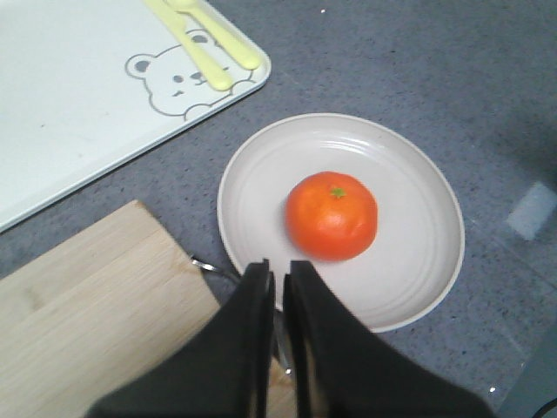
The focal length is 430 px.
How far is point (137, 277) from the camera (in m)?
0.306
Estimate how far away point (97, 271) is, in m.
0.305
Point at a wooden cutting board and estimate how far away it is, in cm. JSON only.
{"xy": [105, 305], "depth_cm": 29.4}
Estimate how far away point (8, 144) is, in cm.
36.5
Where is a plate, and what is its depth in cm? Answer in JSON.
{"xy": [403, 276], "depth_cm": 34.7}
